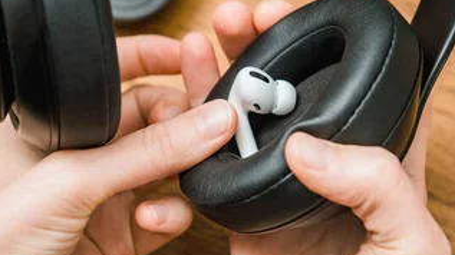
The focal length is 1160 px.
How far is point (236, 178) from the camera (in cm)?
37.5
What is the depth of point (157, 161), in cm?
38.6
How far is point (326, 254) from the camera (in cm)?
42.6
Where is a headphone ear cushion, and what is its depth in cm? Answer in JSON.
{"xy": [55, 17], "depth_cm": 33.6}
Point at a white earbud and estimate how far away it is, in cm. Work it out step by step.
Pixel: (259, 102)
Edges: (238, 151), (269, 76)
Size in pixels = sqrt((269 - 238)^2 + (151 - 76)^2) = 81 px
Physical size: about 2.7 cm
Depth = focal length * physical size / size in pixels = 1160 * 2.7 / 81 = 38.7 cm
